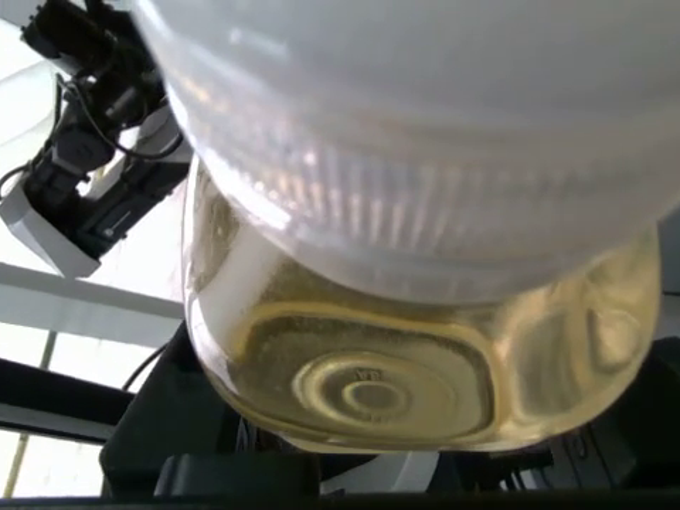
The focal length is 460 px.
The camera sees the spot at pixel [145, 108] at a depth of 482 millimeters.
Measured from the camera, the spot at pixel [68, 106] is 482 millimeters away.
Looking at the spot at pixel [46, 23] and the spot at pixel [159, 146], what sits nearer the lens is the spot at pixel [46, 23].
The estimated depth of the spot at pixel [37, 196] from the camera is 529 millimeters.
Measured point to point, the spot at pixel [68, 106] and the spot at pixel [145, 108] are 80 millimeters apart.
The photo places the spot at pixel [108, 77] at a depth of 462 millimeters.
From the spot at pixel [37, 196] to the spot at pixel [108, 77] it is 173 millimeters.
